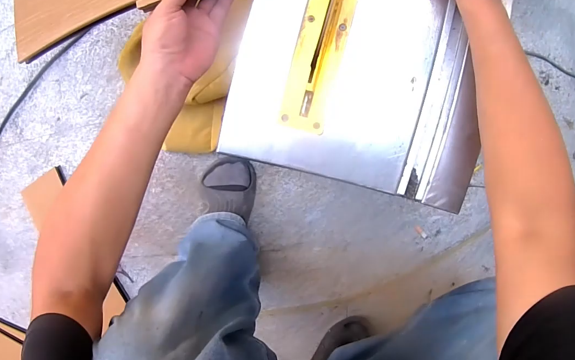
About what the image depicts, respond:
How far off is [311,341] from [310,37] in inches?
26.27

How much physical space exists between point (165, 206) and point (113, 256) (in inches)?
14.57

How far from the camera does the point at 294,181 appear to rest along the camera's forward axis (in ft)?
2.224

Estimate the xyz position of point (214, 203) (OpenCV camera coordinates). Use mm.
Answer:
(-136, 41, 625)

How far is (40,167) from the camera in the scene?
2.182 ft

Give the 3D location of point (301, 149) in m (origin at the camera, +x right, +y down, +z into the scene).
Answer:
(0.015, -0.033, 0.369)

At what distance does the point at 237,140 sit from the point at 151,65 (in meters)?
0.124

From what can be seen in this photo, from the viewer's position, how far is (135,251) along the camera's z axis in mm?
704

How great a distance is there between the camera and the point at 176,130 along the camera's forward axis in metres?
0.642

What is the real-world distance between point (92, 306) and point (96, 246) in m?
0.061

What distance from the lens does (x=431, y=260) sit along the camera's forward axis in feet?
2.343

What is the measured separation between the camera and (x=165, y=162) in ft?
2.164

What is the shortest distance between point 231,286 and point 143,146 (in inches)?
8.85

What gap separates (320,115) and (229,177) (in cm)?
30.8

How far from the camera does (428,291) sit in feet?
2.447

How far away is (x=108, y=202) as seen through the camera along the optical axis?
0.990 feet

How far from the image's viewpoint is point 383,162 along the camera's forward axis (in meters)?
0.371

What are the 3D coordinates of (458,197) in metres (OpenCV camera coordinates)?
(0.212, 0.016, 0.385)
